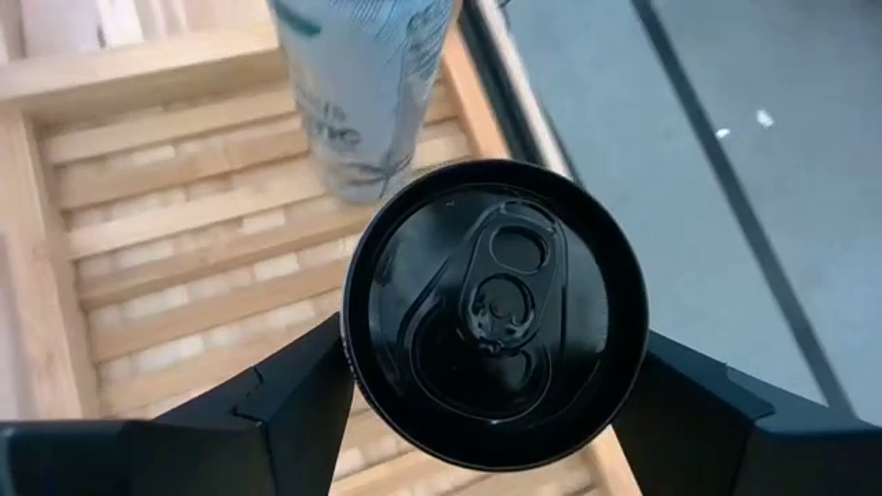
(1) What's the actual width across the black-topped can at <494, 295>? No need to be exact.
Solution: 6 centimeters
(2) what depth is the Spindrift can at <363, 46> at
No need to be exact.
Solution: 13 centimeters
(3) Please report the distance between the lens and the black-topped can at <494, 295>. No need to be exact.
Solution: 8 centimeters
